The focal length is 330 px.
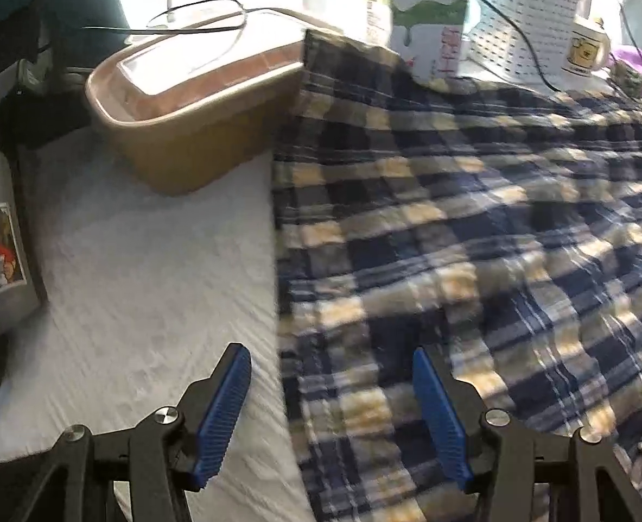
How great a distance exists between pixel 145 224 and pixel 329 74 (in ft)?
0.41

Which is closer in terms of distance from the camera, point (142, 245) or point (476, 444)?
point (476, 444)

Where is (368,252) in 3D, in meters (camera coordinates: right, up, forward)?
(0.020, 0.003, 0.141)

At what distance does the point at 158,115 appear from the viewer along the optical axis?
0.436 feet

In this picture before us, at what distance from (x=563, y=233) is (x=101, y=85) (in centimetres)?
26.5

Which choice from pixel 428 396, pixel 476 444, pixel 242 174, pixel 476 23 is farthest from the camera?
pixel 476 23

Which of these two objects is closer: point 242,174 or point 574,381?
point 574,381

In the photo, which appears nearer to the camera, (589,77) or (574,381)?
(574,381)

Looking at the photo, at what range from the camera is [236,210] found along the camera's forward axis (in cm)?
16.5

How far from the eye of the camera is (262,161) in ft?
0.61

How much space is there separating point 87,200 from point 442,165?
21.8cm

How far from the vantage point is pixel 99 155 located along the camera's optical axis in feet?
0.67

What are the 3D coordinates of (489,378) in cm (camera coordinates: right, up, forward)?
(6.2, -4.3, 10.7)

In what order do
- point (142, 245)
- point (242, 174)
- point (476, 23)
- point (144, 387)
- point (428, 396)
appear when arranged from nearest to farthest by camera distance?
point (428, 396), point (144, 387), point (142, 245), point (242, 174), point (476, 23)

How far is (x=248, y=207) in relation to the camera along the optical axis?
0.17 meters

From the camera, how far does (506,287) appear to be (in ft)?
0.42

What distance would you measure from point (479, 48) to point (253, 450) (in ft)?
1.22

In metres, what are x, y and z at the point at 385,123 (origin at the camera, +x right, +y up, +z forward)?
(0.037, 0.081, 0.182)

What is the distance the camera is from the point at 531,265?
0.434 ft

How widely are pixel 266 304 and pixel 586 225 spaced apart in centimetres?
17.5

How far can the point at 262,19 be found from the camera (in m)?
0.18

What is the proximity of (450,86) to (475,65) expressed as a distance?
0.374 feet

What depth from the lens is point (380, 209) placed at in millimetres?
154
